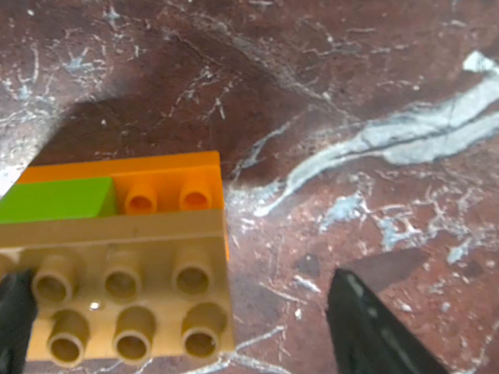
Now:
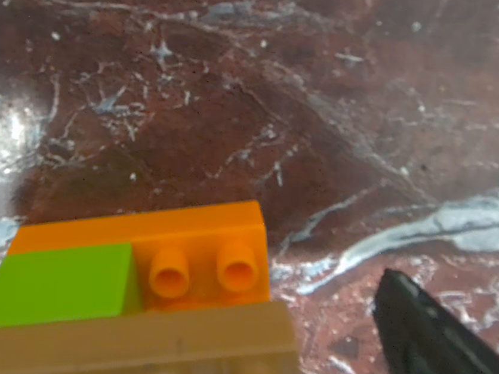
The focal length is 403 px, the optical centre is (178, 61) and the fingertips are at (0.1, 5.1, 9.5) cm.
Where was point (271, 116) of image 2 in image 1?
[206, 59]
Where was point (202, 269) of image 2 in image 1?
[167, 197]
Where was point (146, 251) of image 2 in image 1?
[123, 185]
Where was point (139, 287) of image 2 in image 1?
[116, 208]
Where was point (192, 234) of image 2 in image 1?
[159, 172]
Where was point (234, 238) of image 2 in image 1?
[194, 175]
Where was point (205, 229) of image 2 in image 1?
[169, 168]
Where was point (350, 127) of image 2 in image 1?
[273, 62]
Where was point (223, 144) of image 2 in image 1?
[171, 87]
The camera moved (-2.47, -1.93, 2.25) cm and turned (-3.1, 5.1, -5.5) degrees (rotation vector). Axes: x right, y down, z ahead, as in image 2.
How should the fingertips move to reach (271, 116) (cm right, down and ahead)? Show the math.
In image 1: (206, 59)
Lens distortion: small
Corrected for the turn = (206, 59) rotated by (3.1, -5.1, 5.5) degrees = (171, 38)
Shift in x = 171 - 271 = -100 px
Pixels from centre = 171 - 178 = -7 px
Depth = (focal length * move right - pixels from centre * move ahead) / shift = (403 * (-2.47) - (-7) * 2.25) / (-100) = (-995.41 - (-15.75)) / (-100) = -979.66 / (-100) = 9.8 cm
Right of the camera = (x - centre x) * depth / focal length = (271 - 178) * 9.8 / 403 = 2.3 cm
Down from the camera = (y - centre y) * depth / focal length = (116 - 61) * 9.8 / 403 = 1.3 cm
From the fingertips = (right, down, depth) - fingertips = (2.3, 1.3, 9.8) - (0.1, 5.1, 9.5) = (2.2, -3.8, 0.3) cm
Between the fingers? no
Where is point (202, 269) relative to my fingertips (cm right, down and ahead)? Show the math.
In image 1: (167, 197)
Lens distortion: small
Corrected for the turn = (167, 197) rotated by (3.1, -5.1, 5.5) degrees = (120, 171)
Shift in y = 171 - 269 = -98 px
Pixels from centre = 171 - 61 = 110 px
Depth = (focal length * move down - pixels from centre * move ahead) / shift = (403 * (-1.93) - 110 * 2.25) / (-98) = (-777.79 - 247.5) / (-98) = -1025.29 / (-98) = 10.5 cm
Right of the camera ~ 0.6 cm
Down from the camera ~ 5.1 cm
From the fingertips = (right, down, depth) - fingertips = (0.6, 5.1, 10.5) - (0.1, 5.1, 9.5) = (0.5, 0.0, 1.0) cm
Between the fingers? maybe
